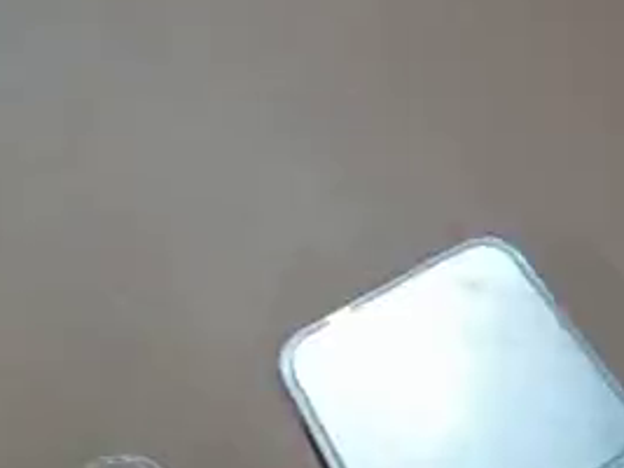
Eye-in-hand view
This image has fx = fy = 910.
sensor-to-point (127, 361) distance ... 54cm
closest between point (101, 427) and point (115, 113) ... point (101, 427)
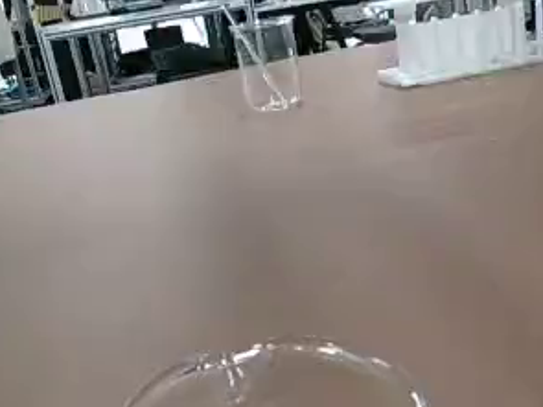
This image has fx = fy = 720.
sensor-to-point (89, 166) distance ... 72cm
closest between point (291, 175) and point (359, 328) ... point (359, 328)
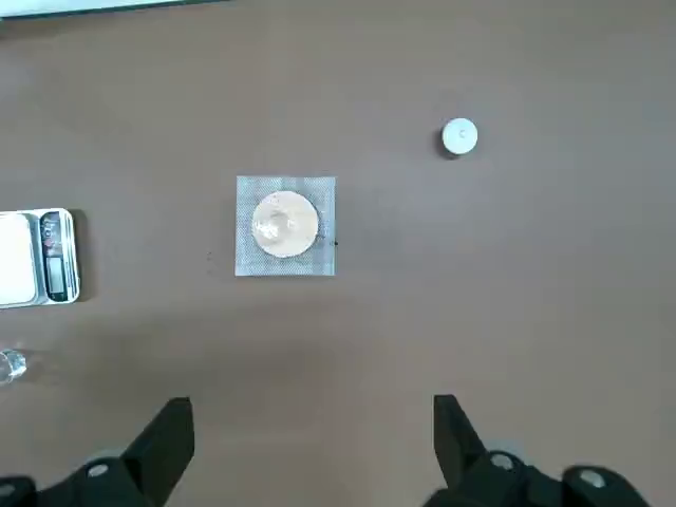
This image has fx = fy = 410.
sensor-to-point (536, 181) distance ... 63cm
